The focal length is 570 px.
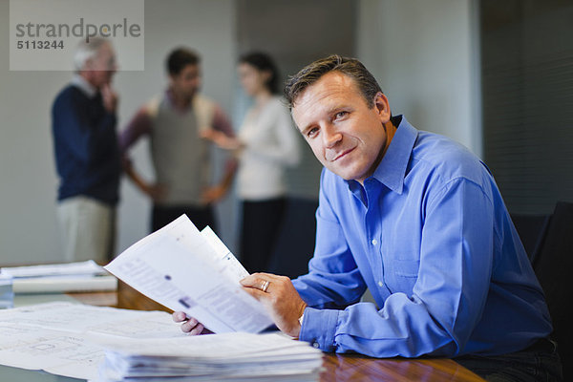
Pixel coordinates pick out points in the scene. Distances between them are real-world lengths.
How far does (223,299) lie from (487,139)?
2.61 m

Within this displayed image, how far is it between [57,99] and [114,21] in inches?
28.4

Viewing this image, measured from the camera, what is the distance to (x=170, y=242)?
82 cm

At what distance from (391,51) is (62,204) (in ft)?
8.49

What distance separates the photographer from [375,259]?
4.00ft

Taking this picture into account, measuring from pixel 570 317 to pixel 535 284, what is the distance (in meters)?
0.15

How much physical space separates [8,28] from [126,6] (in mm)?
710

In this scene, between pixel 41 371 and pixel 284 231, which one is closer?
pixel 41 371

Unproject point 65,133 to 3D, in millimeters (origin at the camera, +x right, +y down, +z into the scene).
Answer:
(-1170, -306, 3018)

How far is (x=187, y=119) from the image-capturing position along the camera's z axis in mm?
3551

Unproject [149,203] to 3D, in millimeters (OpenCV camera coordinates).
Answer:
(-881, 83, 3666)

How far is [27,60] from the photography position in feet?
11.4

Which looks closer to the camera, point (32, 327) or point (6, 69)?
point (32, 327)

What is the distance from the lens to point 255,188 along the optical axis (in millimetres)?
3604

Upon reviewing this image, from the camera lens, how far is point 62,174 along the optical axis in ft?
10.2

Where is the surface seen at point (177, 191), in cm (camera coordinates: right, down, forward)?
(-69, 0, 360)

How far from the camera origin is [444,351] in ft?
3.04

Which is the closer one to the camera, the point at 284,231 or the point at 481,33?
the point at 284,231

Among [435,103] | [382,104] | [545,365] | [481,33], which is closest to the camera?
[545,365]

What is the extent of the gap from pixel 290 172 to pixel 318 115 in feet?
9.96

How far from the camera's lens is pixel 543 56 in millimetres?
2564

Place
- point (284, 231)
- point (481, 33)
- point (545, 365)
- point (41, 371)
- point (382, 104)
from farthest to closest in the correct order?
point (481, 33), point (284, 231), point (382, 104), point (545, 365), point (41, 371)

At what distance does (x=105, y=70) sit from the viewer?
308 cm
